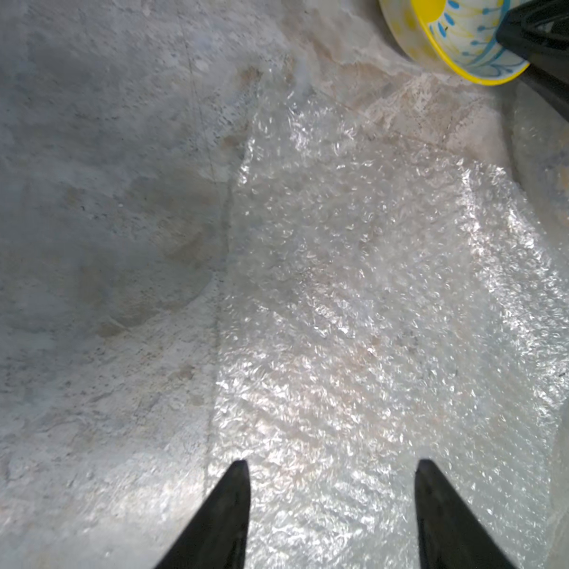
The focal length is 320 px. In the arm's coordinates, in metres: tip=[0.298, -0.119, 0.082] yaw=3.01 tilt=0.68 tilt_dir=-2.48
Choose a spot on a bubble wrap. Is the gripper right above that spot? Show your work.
Bubble wrap: pixel (411, 333)
Where the gripper would land: (259, 395)
Gap right in the image ≈ 0.101 m
Gap up in the image ≈ 0.022 m
Image right, in the arm's axes = (cos(yaw), sin(yaw)) = (cos(3.01), sin(3.01)) = (-0.991, 0.131)
Image up, in the arm's axes = (-sin(yaw), cos(yaw)) = (-0.131, -0.991)
Move = gap right · image right + gap up · image up = 0.101 · (-0.991, 0.131) + 0.022 · (-0.131, -0.991) = (-0.103, -0.009) m
Target = tip + move = (0.298, -0.119) + (-0.103, -0.009) = (0.195, -0.128) m
Distance to move = √((-0.103)² + (-0.009)²) = 0.103 m
Lined up (within 0.02 m)? 0.103 ≥ 0.02, so no
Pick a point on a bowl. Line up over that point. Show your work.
Bowl: pixel (465, 46)
Where the gripper would land: (259, 395)
Gap right in the image ≈ 0.131 m
Gap up in the image ≈ 0.197 m
Image right, in the arm's axes = (cos(yaw), sin(yaw)) = (cos(3.01), sin(3.01)) = (-0.991, 0.131)
Image up, in the arm's axes = (-sin(yaw), cos(yaw)) = (-0.131, -0.991)
Move = gap right · image right + gap up · image up = 0.131 · (-0.991, 0.131) + 0.197 · (-0.131, -0.991) = (-0.156, -0.178) m
Target = tip + move = (0.298, -0.119) + (-0.156, -0.178) = (0.142, -0.297) m
Distance to move = √((-0.156)² + (-0.178)²) = 0.237 m
Already lined up (within 0.02 m)? 0.237 ≥ 0.02, so no
